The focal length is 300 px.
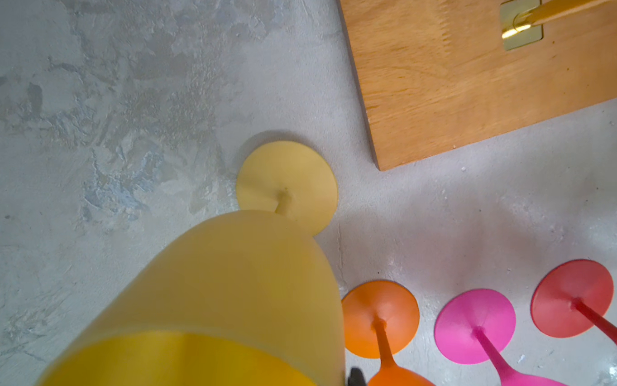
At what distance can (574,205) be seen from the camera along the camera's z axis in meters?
0.23

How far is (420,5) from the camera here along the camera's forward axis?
0.18 m

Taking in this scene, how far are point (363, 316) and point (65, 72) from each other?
272 millimetres

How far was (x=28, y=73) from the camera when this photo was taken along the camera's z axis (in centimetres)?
22.8

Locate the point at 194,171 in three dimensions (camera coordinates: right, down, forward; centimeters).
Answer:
(-8.2, -1.4, 23.7)

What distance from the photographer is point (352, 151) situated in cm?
22.6

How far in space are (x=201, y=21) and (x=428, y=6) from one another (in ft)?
0.47

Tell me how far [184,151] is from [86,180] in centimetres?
7.6

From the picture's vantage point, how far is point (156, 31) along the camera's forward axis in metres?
0.22

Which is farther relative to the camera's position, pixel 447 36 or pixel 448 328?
pixel 448 328

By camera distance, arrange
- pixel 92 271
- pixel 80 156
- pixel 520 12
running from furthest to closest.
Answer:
pixel 92 271
pixel 80 156
pixel 520 12

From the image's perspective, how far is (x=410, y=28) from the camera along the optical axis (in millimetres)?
187

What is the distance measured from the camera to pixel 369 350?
263 mm

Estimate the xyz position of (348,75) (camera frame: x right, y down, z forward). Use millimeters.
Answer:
(29, -75, 214)

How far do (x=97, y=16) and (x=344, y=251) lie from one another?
0.22m

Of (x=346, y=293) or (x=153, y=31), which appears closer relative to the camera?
(x=153, y=31)

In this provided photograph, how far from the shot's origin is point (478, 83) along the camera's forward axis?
19.1 cm
